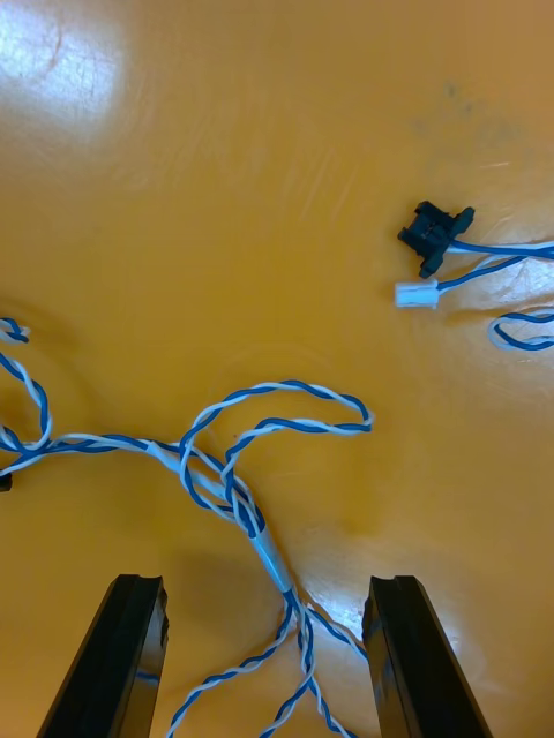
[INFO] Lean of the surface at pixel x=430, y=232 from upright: 77 degrees
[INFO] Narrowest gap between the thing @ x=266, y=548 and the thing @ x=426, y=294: 61 mm
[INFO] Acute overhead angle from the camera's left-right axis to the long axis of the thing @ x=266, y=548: 68 degrees
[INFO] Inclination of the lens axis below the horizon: 73 degrees
